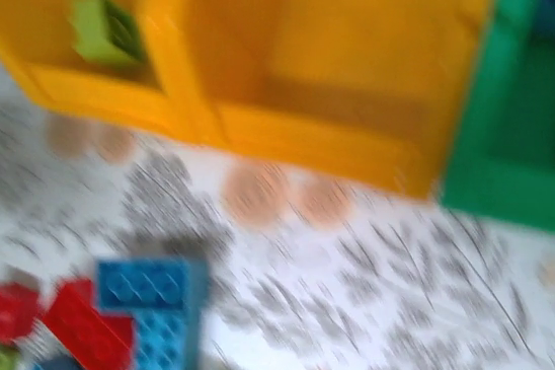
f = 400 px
With y measured upward from the image's bottom edge, is the y of the small single-stud cube at (108,41) less than the y of the red lego at (97,339)?
No

If this picture were rotated 90 degrees counterclockwise, which of the small single-stud cube at (108,41) or the red lego at (97,339) would be further left?
The small single-stud cube

Does the left side of the frame lie nearer to the teal-green container at (517,171) than the right side does?
No

